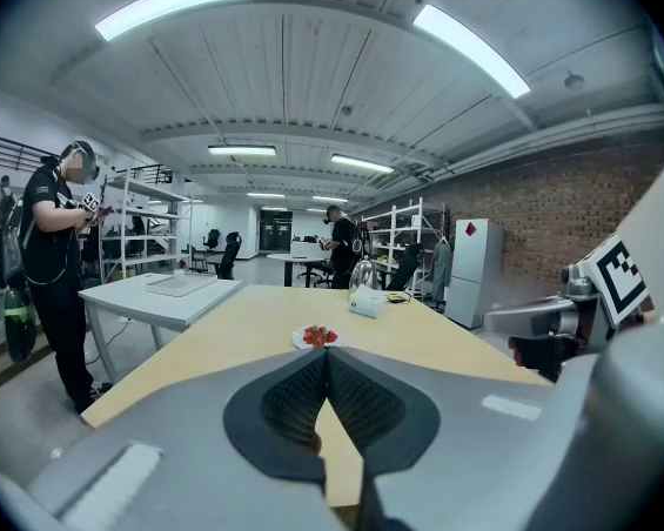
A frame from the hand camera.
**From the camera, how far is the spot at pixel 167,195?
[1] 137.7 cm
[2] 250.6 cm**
[2]

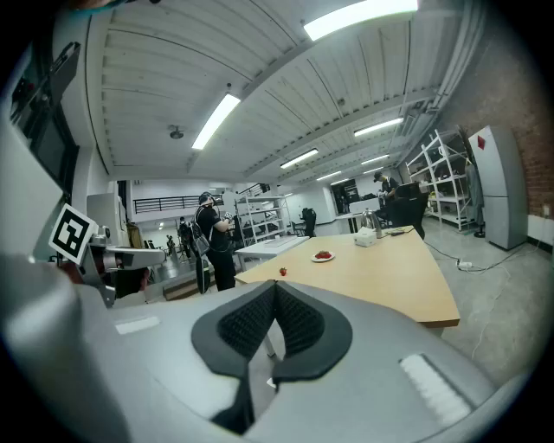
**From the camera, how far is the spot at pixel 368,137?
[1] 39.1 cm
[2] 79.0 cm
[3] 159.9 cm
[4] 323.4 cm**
[4]

